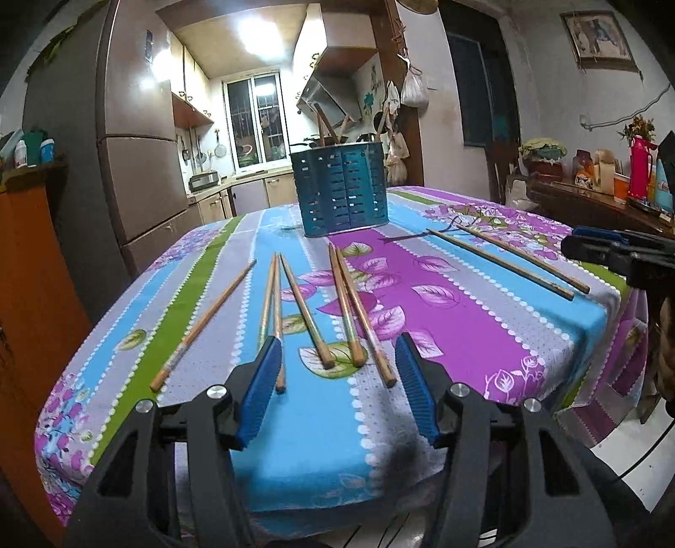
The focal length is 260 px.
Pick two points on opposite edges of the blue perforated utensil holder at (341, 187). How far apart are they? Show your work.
True size: about 14.4 cm
Edge pixels: (297, 196), (385, 180)
Apparent size = sqrt((385 - 297)^2 + (196 - 180)^2) = 89 px
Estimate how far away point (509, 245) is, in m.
0.270
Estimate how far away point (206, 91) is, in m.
2.157
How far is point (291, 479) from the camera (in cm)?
9.1
